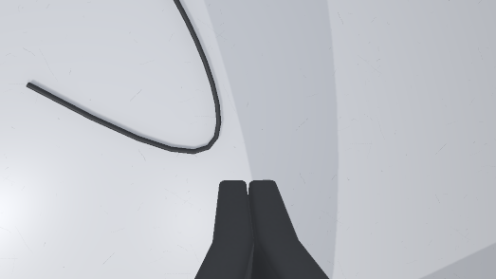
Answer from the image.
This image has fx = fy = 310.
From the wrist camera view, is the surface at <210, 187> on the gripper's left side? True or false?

True

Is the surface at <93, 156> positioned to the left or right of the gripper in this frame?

left

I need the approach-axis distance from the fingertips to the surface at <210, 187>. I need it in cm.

15.8

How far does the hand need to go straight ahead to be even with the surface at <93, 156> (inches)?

6.2

